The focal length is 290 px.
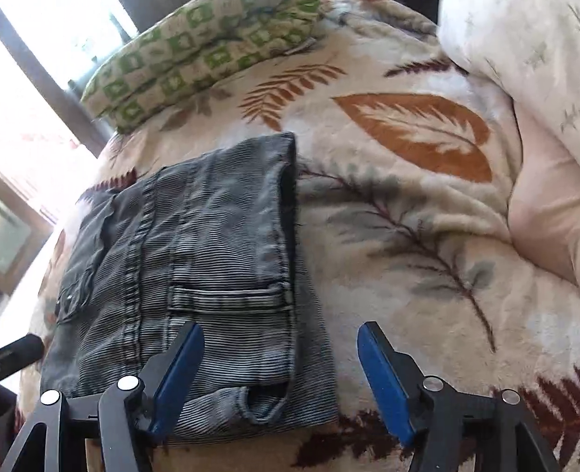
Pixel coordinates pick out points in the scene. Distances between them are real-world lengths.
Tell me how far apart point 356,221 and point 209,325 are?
11.3 cm

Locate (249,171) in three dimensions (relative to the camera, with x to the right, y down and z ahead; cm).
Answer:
(-2.5, -4.0, 17.3)

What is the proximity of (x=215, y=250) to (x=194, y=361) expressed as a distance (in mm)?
65

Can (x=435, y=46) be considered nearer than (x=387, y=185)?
No

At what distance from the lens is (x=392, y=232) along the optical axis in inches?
6.78

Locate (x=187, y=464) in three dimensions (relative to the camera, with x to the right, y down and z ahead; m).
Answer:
(-0.060, 0.136, 0.124)

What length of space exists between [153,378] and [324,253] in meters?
0.13

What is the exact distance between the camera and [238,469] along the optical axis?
11.6 cm

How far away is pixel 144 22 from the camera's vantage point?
0.80 meters

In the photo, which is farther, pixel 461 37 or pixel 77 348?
pixel 461 37

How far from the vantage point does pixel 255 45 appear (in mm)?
412

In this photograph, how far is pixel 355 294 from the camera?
15.8 cm

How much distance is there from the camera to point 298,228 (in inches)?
7.88

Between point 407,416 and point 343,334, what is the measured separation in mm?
85

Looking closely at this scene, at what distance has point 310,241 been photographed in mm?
189

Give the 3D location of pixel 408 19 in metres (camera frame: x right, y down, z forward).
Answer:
(0.175, -0.317, 0.306)

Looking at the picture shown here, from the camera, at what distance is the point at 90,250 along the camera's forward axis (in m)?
0.18

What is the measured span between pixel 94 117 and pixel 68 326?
434mm

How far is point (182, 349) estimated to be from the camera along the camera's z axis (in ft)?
0.30

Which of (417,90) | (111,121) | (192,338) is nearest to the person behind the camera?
(192,338)

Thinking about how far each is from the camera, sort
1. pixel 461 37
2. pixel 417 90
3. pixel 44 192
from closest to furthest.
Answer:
pixel 461 37
pixel 417 90
pixel 44 192

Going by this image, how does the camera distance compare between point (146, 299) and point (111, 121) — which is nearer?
point (146, 299)

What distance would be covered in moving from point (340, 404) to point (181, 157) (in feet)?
1.03
